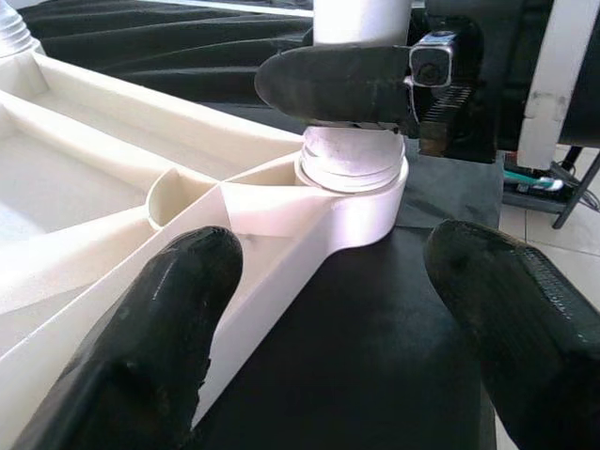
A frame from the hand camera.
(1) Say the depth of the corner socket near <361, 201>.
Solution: It's roughly 19.2 cm from the lens.
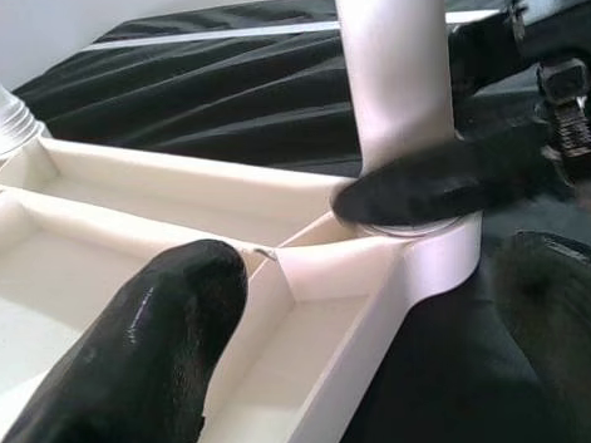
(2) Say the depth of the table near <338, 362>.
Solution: It's roughly 16.8 cm from the lens.
